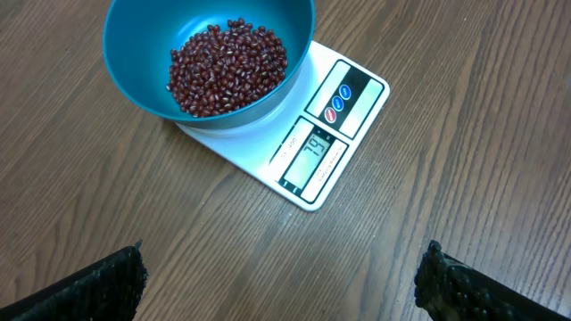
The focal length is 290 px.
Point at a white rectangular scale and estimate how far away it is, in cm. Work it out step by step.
Location: (292, 148)
Endpoints: (246, 171), (324, 46)
Apparent span = sqrt((324 - 246)^2 + (171 - 46)^2) = 147 px
True span: about 15.1 cm
Distance from the camera = focal length * true span / apparent span = 290 * 15.1 / 147 = 29.8 cm
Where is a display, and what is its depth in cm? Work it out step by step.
Location: (314, 150)
Endpoints: (293, 183), (321, 138)
Apparent span = sqrt((321 - 293)^2 + (183 - 138)^2) = 53 px
True span: about 5.1 cm
Distance from the camera = focal length * true span / apparent span = 290 * 5.1 / 53 = 27.9 cm
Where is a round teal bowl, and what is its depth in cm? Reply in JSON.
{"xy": [152, 26], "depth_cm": 26.7}
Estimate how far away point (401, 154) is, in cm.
28.7
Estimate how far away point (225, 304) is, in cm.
26.4
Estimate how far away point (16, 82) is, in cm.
35.0
